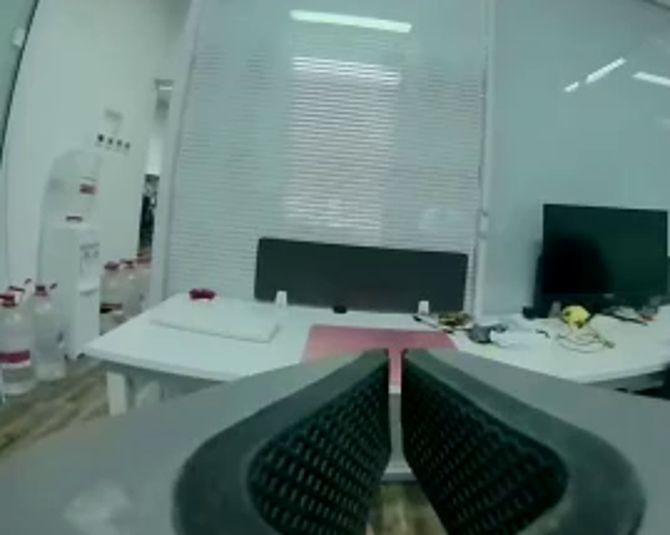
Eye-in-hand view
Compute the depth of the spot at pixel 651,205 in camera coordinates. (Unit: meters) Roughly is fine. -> 1.39 m
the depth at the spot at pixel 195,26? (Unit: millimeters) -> 1250 mm
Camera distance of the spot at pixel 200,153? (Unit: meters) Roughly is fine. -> 1.36 m
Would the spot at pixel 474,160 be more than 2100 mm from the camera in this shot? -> No
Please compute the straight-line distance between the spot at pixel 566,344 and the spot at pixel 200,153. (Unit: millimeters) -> 1430 mm
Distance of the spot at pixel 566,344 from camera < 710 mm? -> No
